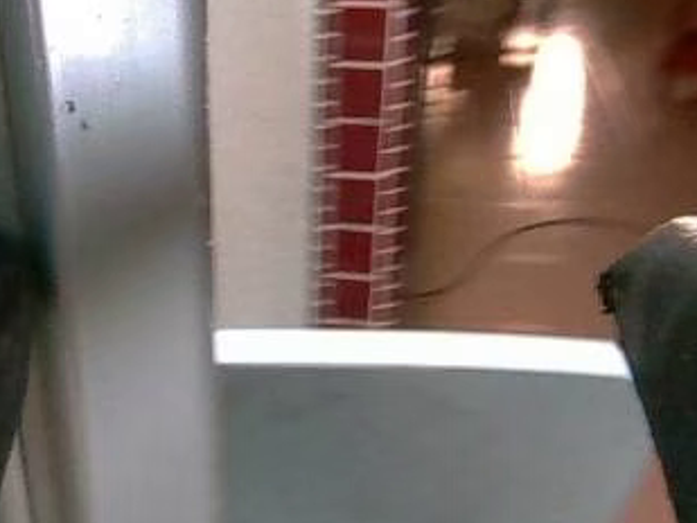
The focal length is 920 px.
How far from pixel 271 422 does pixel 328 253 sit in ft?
1.173

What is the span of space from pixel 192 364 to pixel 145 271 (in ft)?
0.064

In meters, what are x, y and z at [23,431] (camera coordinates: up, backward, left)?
(-0.019, -0.101, 0.037)

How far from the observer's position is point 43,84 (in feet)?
0.281

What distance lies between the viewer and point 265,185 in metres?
0.835

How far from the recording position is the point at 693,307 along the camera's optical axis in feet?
0.295

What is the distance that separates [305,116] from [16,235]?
2.357 feet

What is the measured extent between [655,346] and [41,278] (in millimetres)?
64

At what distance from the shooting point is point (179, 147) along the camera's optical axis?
0.335ft

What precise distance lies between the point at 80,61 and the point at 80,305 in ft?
0.087

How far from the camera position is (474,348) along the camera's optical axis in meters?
0.484

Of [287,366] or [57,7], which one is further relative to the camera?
[287,366]

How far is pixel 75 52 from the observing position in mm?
87

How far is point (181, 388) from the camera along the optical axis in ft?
0.389

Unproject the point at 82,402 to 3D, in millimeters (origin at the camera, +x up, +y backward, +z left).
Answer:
(-16, -103, 31)

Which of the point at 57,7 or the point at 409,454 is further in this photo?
the point at 409,454

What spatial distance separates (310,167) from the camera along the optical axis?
0.818 metres

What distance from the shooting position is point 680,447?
9.1 cm

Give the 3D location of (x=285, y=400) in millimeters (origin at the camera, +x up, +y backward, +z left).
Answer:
(-73, -480, 35)

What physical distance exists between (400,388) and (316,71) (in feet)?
1.232
